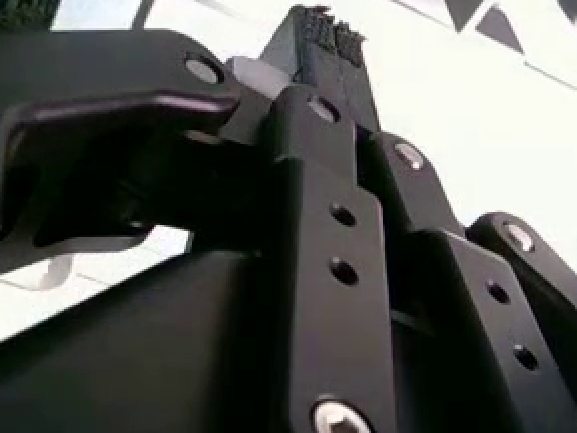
What is the depth value of point (554, 216) (cm)? Roughly is fine. around 46 cm
which of point (38, 384) and point (566, 200) does the camera see from farther away point (566, 200)
Determine the distance from point (474, 322) to point (554, 216). (in cm) Roughly is fine. around 39 cm
What distance separates point (92, 66) from the camera (cm)? Roughly is fine. around 10 cm
Say which is nearer to the lens: point (474, 322) or point (420, 104). point (474, 322)
Work out how far point (38, 384) is from point (420, 104). (in cm) Roughly is fine. around 36 cm
